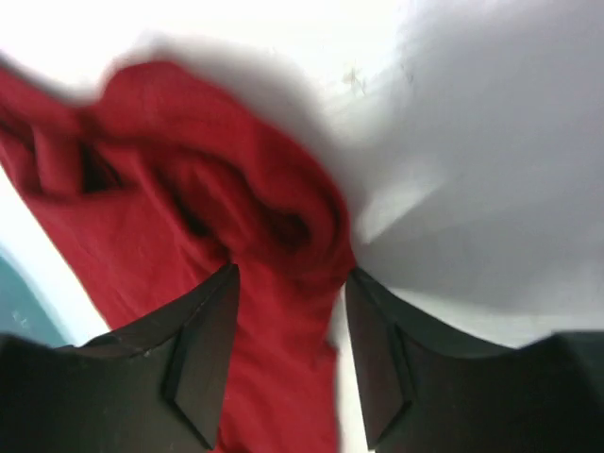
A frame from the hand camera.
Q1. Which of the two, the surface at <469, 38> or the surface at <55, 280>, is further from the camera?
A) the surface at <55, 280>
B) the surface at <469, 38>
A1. A) the surface at <55, 280>

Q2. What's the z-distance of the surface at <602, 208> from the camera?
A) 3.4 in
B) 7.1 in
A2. A) 3.4 in

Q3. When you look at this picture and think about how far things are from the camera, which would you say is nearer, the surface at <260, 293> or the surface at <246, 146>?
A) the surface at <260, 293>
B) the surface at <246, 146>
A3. B) the surface at <246, 146>

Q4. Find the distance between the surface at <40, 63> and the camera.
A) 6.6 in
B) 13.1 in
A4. A) 6.6 in

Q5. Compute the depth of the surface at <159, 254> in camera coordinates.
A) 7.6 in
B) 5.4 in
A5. A) 7.6 in

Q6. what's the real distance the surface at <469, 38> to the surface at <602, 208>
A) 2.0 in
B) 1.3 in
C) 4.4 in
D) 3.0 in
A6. A) 2.0 in

